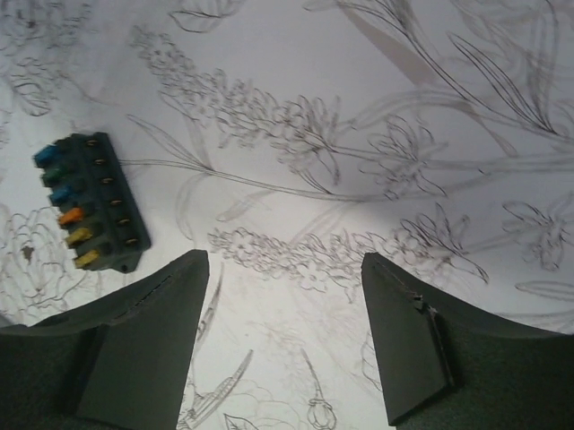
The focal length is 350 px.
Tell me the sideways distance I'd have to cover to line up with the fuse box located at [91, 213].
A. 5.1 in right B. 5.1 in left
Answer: B
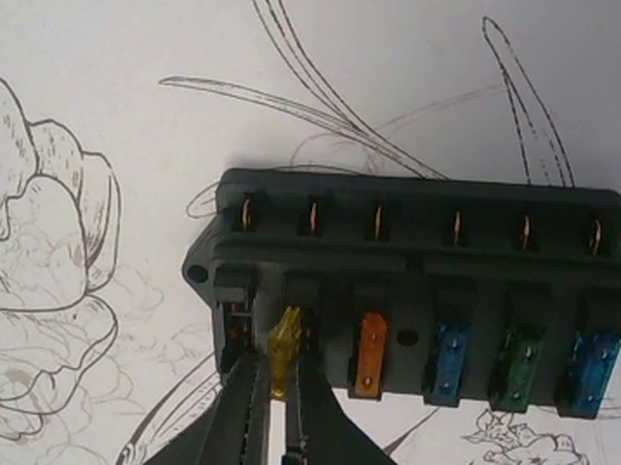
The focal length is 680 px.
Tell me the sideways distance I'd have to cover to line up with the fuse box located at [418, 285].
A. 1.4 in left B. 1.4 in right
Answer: B
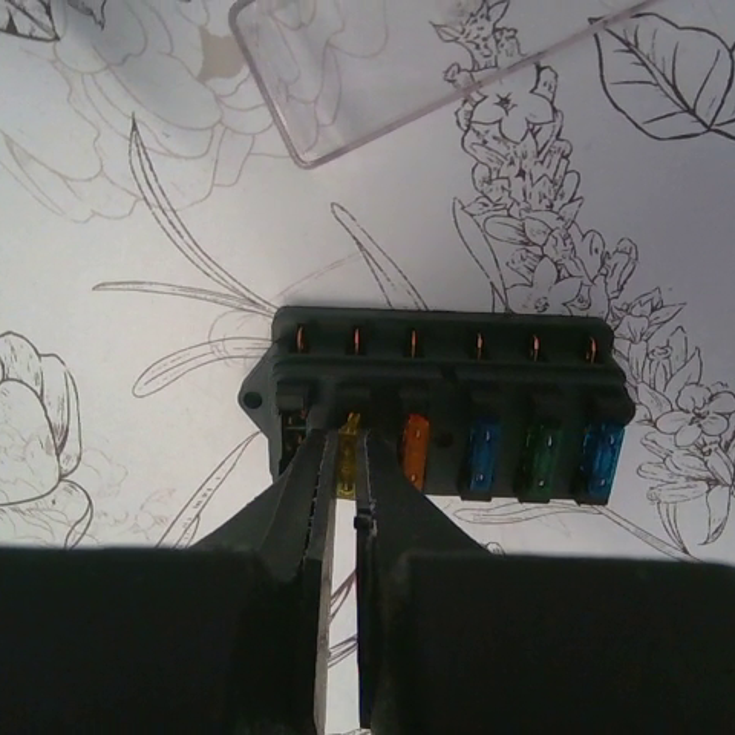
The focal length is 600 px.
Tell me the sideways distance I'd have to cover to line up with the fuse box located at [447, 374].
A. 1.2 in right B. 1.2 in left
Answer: A
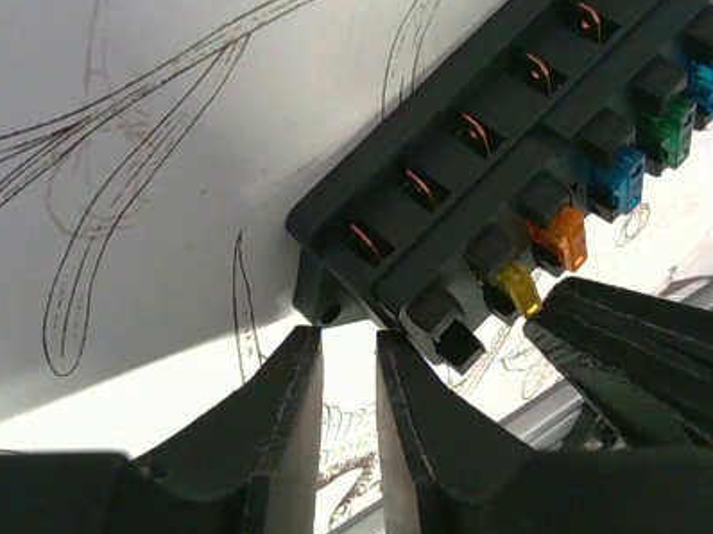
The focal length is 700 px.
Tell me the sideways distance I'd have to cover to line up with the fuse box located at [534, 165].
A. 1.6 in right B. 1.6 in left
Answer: A
